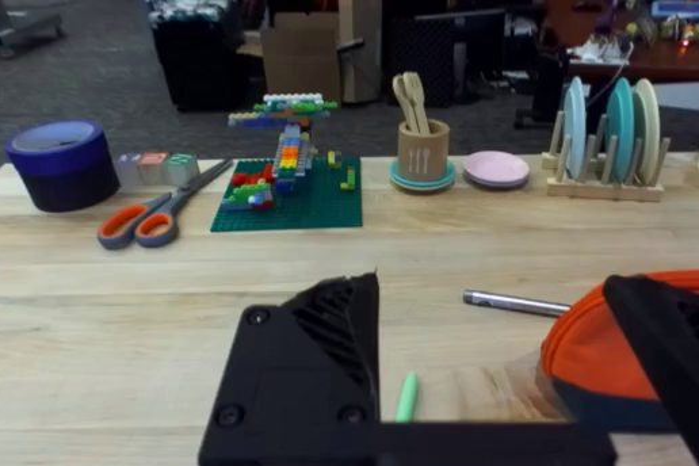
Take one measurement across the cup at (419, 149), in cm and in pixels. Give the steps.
Real size ≈ 5.6 cm
Opposite edges: (399, 149), (448, 151)
Size in the image = √((448 − 399)² + (151 − 149)²) = 49 px
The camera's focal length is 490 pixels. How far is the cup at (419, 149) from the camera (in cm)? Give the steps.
Distance = focal length × real size / size in the image = 490 × 5.6 / 49 = 56.0 cm
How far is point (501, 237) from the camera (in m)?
0.508
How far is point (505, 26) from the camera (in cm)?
328.9
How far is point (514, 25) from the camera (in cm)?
330.3
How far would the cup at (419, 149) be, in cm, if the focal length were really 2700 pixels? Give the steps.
Distance = focal length × real size / size in the image = 2700 × 5.6 / 49 = 308.6 cm
